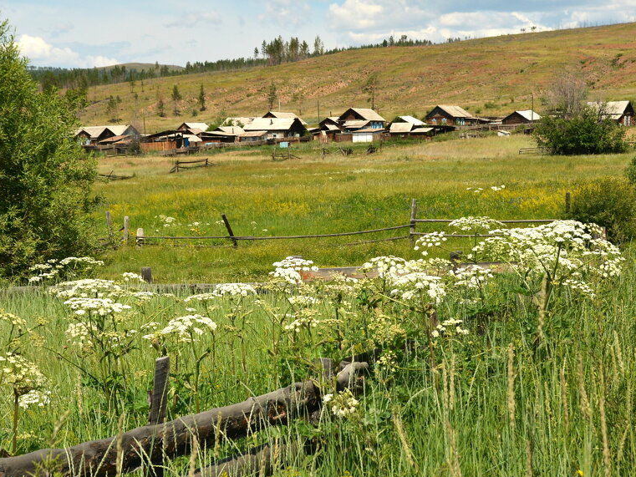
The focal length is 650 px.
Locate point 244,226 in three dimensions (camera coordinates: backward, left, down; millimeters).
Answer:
(-24989, 2859, -454)

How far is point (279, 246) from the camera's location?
68.7 feet

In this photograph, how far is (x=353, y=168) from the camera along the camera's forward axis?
49.9 m

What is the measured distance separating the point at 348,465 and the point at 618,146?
181ft

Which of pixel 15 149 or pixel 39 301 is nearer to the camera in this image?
pixel 39 301

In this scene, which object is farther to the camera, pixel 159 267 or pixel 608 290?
pixel 159 267

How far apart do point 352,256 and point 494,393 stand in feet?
50.5

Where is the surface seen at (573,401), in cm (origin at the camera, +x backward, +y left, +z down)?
(-409, -161, 103)

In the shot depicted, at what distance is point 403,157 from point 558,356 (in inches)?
2100

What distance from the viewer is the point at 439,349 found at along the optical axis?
4.98 metres

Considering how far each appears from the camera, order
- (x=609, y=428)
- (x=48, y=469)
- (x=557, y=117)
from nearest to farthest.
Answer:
(x=48, y=469) < (x=609, y=428) < (x=557, y=117)

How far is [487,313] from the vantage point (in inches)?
214

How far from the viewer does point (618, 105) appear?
262 feet

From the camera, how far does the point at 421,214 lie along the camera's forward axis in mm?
26187

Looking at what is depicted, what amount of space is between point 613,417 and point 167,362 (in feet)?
7.94

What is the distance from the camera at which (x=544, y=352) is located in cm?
498

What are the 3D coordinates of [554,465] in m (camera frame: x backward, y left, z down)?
(-3.14, -1.14, 1.10)

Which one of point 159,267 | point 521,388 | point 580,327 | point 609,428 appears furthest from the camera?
point 159,267

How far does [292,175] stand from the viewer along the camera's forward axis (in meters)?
46.5

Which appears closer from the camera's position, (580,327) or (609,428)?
(609,428)

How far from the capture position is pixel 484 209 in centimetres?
2624

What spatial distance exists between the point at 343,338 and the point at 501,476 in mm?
1960

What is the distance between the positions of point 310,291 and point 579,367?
322cm
